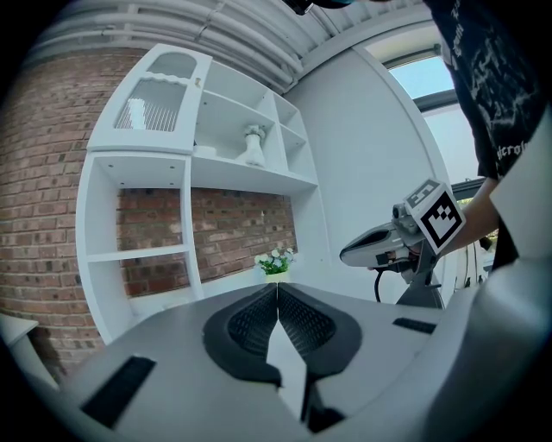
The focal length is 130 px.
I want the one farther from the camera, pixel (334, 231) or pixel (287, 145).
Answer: Pixel (334, 231)
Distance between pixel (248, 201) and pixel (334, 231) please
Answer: About 0.716 metres
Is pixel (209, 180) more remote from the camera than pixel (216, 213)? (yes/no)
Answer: No
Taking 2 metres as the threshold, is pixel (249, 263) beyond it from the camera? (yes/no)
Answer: No
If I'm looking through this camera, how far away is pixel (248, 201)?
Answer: About 0.793 metres
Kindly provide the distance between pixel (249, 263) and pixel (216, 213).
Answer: About 0.343 metres
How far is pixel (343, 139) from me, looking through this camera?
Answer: About 0.878 metres
